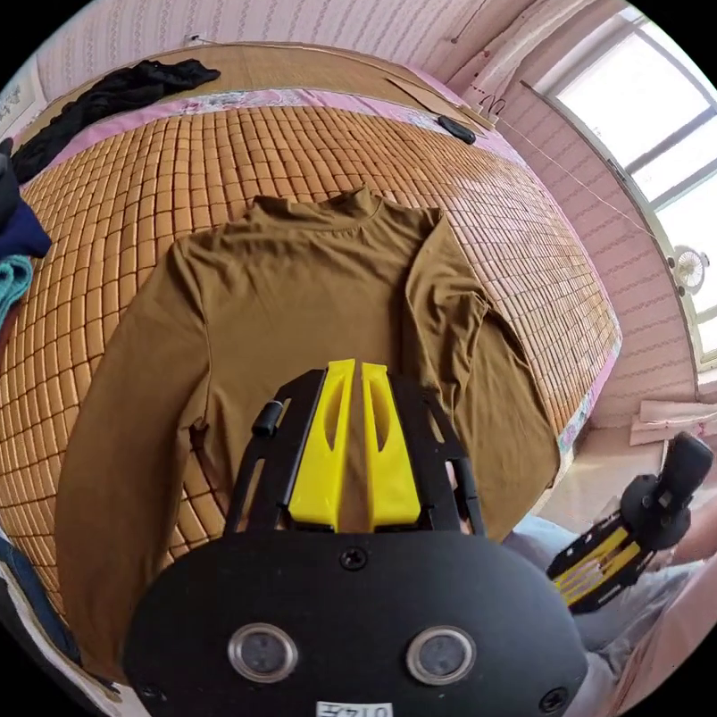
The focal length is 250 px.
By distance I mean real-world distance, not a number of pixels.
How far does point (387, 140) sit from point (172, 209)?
0.496 meters

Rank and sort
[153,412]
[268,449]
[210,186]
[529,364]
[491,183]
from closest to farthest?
[268,449]
[153,412]
[210,186]
[529,364]
[491,183]

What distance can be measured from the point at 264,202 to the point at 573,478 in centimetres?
205.8

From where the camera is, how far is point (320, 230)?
12.13 inches

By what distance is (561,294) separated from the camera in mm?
540

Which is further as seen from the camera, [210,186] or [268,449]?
[210,186]

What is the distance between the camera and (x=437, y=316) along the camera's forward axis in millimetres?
335

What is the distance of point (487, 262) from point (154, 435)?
0.569 metres

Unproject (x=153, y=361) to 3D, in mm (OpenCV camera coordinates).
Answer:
(-203, 2, 200)

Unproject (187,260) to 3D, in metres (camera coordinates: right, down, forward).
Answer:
(-0.190, -0.109, 0.229)

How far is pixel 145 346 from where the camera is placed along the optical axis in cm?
20.0

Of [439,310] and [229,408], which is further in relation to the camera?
[439,310]

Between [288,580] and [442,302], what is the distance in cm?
36.1

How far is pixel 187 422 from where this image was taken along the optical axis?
185 millimetres

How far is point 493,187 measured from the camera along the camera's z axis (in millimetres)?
574

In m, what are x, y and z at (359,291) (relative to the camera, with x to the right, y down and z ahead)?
(0.001, -0.083, 0.305)

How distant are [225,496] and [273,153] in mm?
490

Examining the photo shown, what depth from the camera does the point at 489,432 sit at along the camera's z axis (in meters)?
0.321

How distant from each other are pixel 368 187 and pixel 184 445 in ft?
1.381

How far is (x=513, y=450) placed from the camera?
332mm

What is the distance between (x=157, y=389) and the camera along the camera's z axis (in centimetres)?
19.6

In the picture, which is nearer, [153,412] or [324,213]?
[153,412]

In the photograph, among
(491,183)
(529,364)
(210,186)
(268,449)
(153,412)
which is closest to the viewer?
(268,449)
